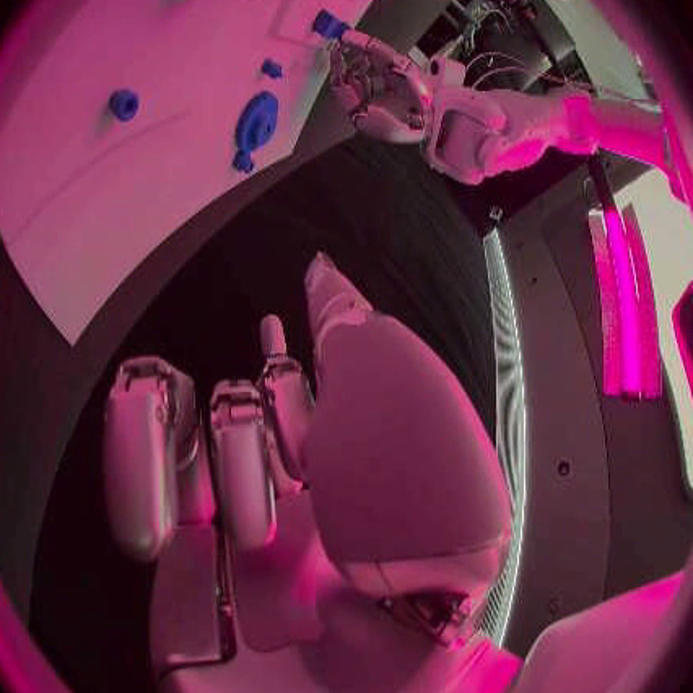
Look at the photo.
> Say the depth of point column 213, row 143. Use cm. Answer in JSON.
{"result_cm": 15.5}
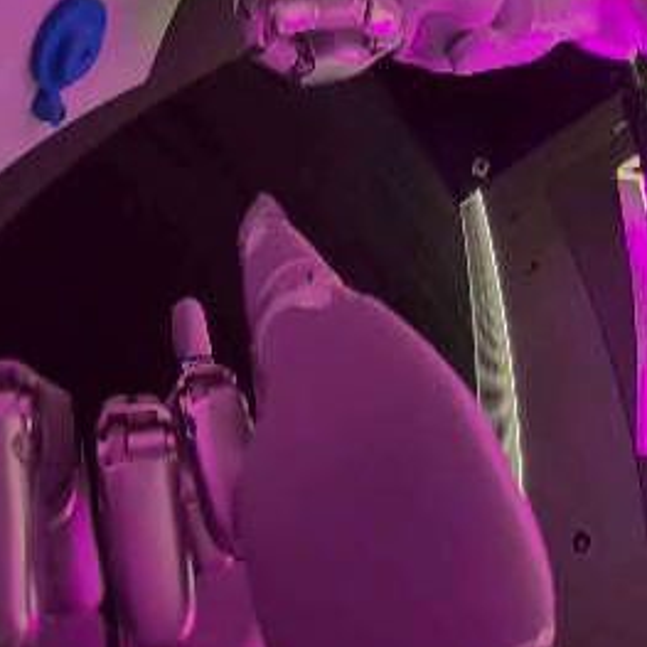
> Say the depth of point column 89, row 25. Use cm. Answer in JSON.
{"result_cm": 15.1}
